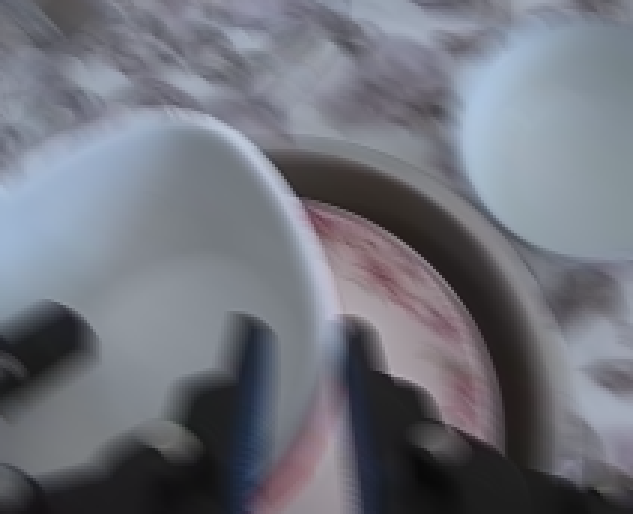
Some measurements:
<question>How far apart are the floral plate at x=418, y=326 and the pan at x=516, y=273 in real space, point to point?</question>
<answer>My estimate is 42 mm.</answer>
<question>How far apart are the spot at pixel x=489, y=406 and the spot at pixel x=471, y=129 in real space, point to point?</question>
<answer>They're about 111 mm apart.</answer>
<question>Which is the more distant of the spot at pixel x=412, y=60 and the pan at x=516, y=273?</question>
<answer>The spot at pixel x=412, y=60 is farther.</answer>
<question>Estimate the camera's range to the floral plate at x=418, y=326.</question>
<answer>Maybe 198 mm.</answer>
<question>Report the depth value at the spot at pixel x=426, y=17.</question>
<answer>301 mm or so.</answer>
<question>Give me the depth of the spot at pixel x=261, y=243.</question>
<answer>Roughly 150 mm from the viewpoint.</answer>
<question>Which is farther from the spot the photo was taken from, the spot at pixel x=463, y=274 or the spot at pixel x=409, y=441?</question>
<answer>That would be the spot at pixel x=463, y=274.</answer>
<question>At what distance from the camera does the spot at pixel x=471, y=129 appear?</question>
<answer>215 mm or so.</answer>
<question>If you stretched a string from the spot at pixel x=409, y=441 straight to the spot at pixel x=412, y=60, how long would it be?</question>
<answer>Somewhere around 255 mm.</answer>
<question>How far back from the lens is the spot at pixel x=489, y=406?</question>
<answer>Estimated at 163 mm.</answer>
